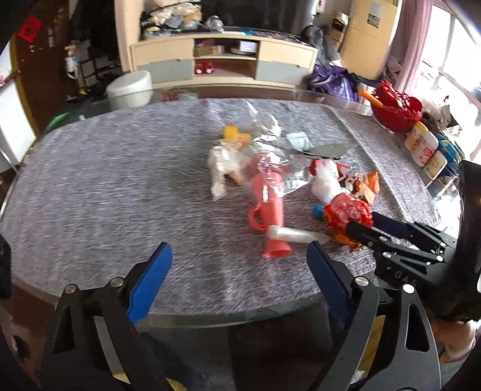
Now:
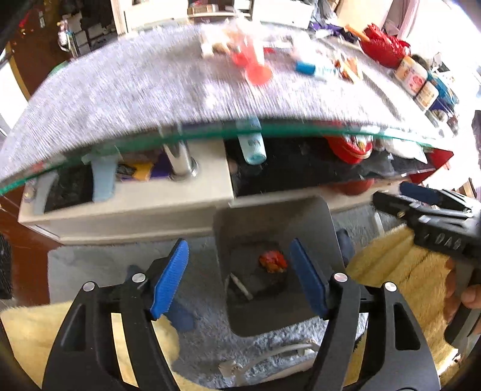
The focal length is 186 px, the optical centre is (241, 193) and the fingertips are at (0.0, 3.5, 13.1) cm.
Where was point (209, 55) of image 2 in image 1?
[221, 197]
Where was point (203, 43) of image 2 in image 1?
[214, 183]
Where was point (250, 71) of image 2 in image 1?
[268, 242]
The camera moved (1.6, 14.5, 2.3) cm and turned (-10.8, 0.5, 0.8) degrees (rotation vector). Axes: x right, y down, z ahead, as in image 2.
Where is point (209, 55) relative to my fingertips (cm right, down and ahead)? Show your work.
Same point in image 1: (221, 197)
Lens distortion: too large to triangulate
Depth ≈ 19.0 cm
Right of the camera ≈ -4.2 cm
Down from the camera ≈ -18.0 cm
Offset = (right, down, depth) − fingertips = (-4.2, -18.0, 19.0) − (0.0, 3.5, 13.1) = (-4.2, -21.5, 5.9) cm
If I closed now, would that point be between the fingertips? no
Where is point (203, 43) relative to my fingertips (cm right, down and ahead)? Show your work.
Same point in image 1: (214, 183)
Lens distortion: too large to triangulate
Depth ≈ 18.6 cm
Right of the camera ≈ -5.1 cm
Down from the camera ≈ -20.4 cm
Offset = (right, down, depth) − fingertips = (-5.1, -20.4, 18.6) − (0.0, 3.5, 13.1) = (-5.1, -23.9, 5.5) cm
If I closed now, would that point be between the fingertips? no
